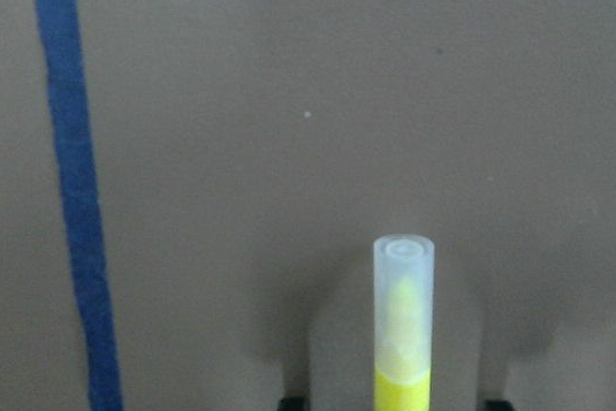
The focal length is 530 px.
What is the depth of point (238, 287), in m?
0.148
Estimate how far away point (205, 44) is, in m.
0.131
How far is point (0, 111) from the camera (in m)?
0.134
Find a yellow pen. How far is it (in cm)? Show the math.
Position in the image: (403, 341)
Opposite edges: (374, 325), (432, 325)
Size in the image = 432 - 374 = 58 px
Physical size ≈ 1.6 cm
Depth = focal length * physical size / size in the image = 530 * 1.6 / 58 = 14.6 cm
